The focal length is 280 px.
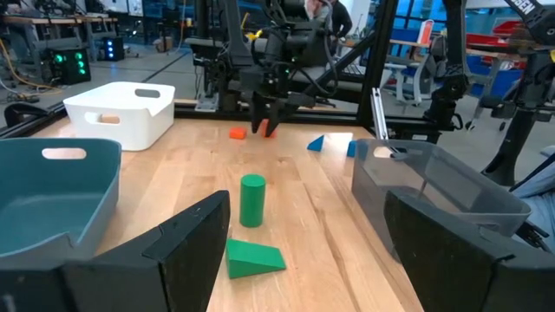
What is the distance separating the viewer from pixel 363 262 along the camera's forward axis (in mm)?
309

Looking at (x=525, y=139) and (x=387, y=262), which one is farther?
(x=525, y=139)

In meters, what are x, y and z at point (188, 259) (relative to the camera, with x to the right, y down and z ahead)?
(-0.023, 0.026, 0.071)

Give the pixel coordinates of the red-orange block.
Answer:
[264, 126]

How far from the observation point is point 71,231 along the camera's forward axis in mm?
306

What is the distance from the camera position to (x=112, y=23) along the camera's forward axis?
433.2 cm

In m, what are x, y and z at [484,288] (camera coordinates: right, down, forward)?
(0.045, 0.028, 0.061)

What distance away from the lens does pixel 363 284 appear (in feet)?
0.923

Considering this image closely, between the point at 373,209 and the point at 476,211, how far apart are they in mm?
134

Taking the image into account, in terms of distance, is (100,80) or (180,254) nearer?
(180,254)

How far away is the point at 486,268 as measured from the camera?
0.197ft

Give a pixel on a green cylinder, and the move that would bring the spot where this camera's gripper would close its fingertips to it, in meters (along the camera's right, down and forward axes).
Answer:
[252, 199], offset (-0.042, 0.029, 0.218)

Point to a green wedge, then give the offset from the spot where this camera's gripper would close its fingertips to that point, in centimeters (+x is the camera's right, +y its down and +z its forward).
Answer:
(254, 258), offset (-3.5, 8.0, 16.9)

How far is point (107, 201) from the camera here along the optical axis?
11.90 inches

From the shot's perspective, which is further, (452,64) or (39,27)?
(39,27)

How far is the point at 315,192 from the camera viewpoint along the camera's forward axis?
433 millimetres

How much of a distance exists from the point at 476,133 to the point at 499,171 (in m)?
1.282

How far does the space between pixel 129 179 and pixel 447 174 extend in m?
0.472

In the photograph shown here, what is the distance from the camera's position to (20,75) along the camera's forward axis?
3414 millimetres

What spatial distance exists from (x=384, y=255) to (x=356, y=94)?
0.703 meters
